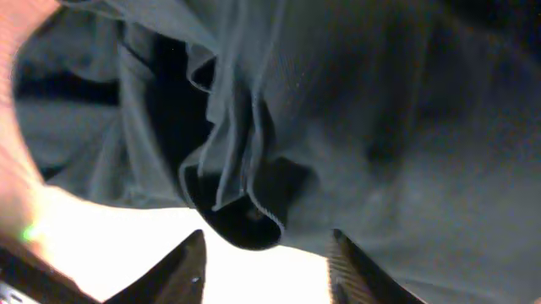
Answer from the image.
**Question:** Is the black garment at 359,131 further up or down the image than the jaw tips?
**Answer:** Up

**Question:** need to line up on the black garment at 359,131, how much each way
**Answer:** Right by 4.1 centimetres / up by 2.8 centimetres

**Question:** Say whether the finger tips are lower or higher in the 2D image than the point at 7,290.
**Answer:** Higher

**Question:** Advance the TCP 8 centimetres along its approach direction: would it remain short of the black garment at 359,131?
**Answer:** No

